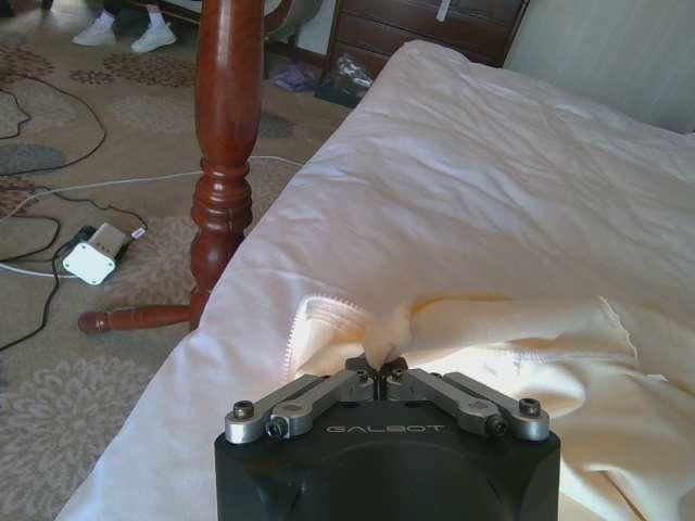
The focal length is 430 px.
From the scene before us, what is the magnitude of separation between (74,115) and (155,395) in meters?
1.998

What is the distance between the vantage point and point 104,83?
2137 millimetres

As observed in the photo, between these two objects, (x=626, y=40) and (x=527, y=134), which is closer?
(x=527, y=134)

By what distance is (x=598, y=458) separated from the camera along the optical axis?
22.2 centimetres

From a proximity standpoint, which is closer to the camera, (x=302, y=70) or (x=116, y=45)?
(x=116, y=45)

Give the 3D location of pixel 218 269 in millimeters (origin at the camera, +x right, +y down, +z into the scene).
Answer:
(-230, 7, 752)

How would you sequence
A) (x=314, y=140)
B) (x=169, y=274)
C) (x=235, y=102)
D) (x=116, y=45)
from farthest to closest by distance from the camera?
(x=116, y=45) > (x=314, y=140) > (x=169, y=274) > (x=235, y=102)

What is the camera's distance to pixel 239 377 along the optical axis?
273mm

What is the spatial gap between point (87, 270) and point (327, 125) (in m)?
1.662

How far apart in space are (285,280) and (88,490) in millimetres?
191

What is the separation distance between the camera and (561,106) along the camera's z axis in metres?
1.291

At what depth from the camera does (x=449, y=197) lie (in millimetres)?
576

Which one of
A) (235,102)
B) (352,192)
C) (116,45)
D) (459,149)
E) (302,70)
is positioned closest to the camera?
(352,192)

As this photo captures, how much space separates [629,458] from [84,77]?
2.619m

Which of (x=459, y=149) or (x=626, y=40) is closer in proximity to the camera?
(x=459, y=149)

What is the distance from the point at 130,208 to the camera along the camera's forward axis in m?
1.396

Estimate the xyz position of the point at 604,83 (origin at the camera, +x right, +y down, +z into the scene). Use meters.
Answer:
(1.842, -1.321, 3.075)

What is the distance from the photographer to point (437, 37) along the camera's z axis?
2704mm

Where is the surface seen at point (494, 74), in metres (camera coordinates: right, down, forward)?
(0.473, -0.624, 1.391)

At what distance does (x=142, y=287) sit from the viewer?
1.139m

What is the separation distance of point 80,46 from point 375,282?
9.572ft

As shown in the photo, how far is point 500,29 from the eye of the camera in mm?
2625

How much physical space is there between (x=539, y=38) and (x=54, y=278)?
3286 millimetres
